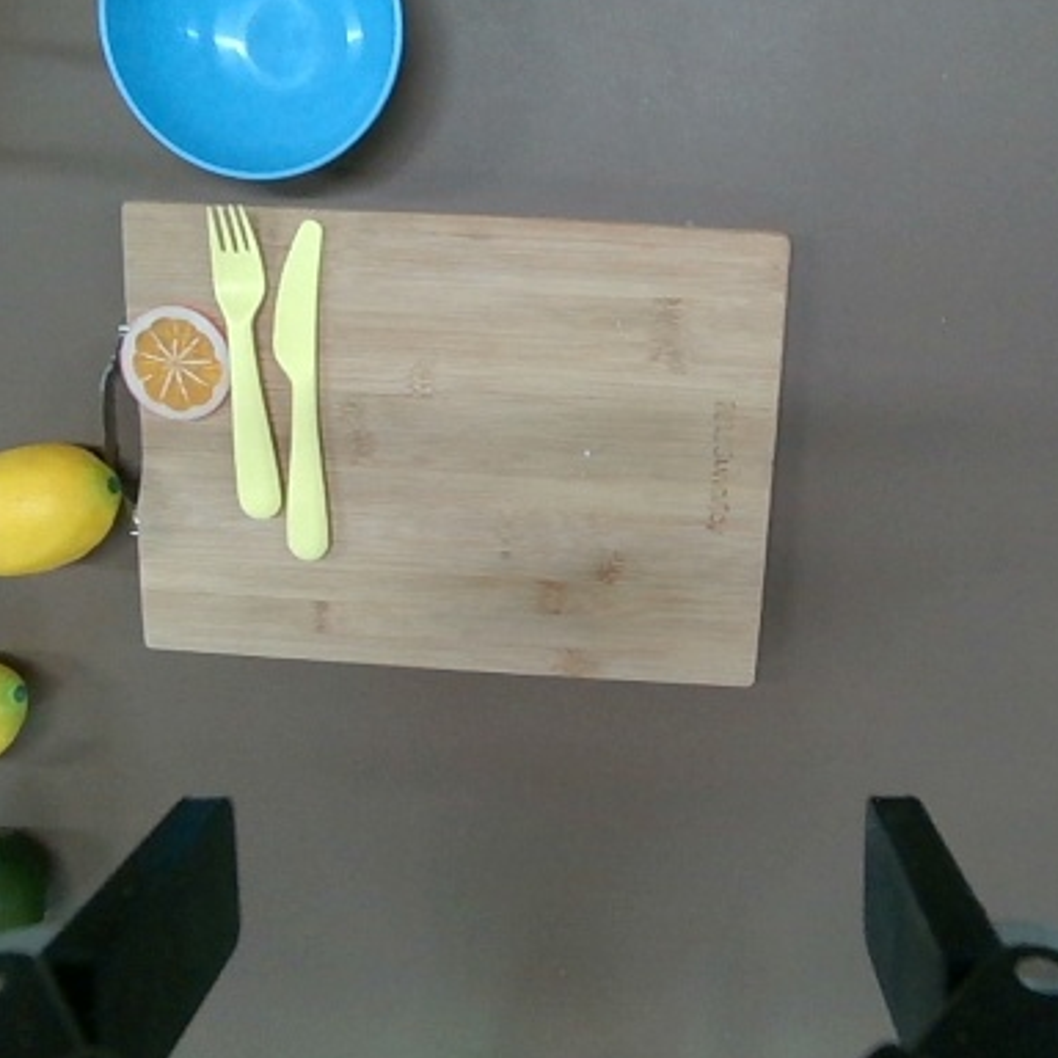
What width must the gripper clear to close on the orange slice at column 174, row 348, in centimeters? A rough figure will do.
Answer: 6cm
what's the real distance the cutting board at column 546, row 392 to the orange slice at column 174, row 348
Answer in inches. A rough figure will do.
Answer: 7in
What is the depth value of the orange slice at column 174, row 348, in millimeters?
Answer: 541mm
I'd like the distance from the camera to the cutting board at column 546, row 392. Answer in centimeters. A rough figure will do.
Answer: 54cm
